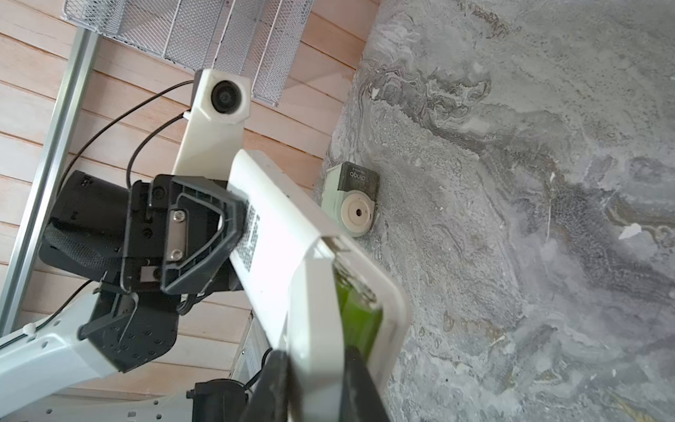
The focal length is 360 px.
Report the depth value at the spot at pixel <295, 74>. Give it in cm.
Close to 65.6 cm.

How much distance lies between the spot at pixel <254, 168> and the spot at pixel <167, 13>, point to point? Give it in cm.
About 46.8 cm.

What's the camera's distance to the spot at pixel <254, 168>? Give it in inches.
About 6.6 in from the camera.

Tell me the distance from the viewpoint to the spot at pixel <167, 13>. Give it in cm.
The depth is 49.1 cm.

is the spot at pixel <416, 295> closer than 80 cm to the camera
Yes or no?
yes

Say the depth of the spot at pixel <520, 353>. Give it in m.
I'd say 0.280 m.

